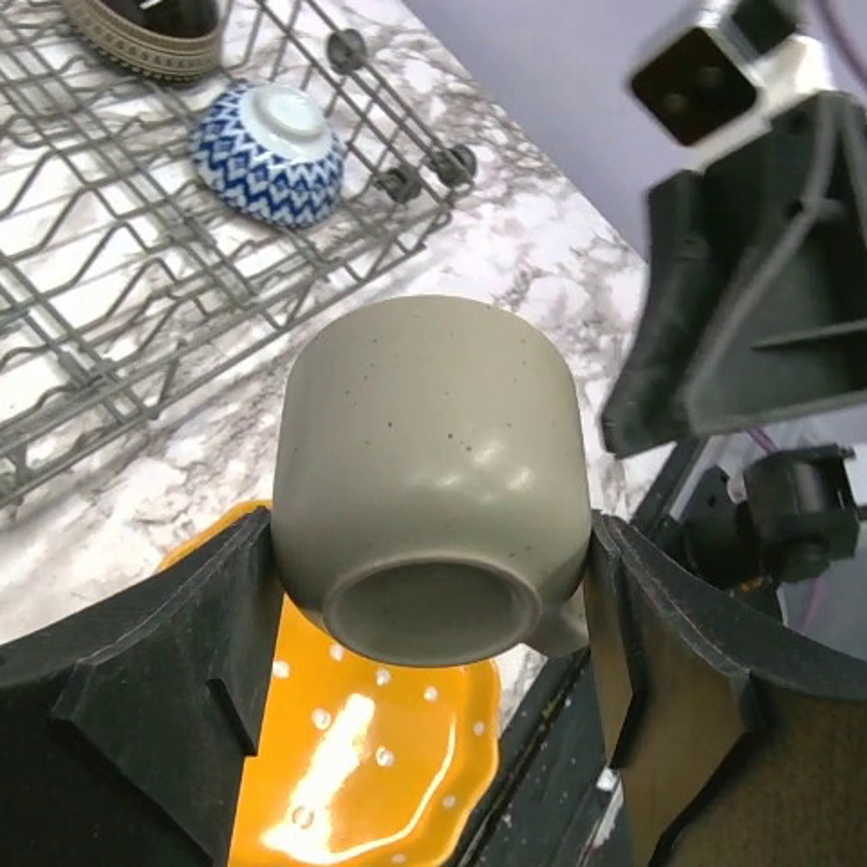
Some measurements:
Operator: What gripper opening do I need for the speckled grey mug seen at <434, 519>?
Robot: 5.7 centimetres.
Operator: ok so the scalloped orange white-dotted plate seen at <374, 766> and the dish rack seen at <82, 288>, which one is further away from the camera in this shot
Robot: The dish rack.
